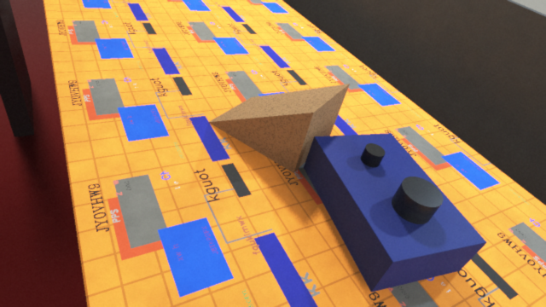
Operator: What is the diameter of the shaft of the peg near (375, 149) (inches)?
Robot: 1.1
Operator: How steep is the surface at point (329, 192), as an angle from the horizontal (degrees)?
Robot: 90
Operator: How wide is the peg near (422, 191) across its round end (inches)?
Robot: 1.9
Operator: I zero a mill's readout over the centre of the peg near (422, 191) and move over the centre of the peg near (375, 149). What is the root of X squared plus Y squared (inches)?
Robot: 3.4
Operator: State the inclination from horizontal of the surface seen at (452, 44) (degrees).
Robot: 90
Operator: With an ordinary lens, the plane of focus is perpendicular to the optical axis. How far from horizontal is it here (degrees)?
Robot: 51
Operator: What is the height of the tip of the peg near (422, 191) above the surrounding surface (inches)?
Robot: 1.2
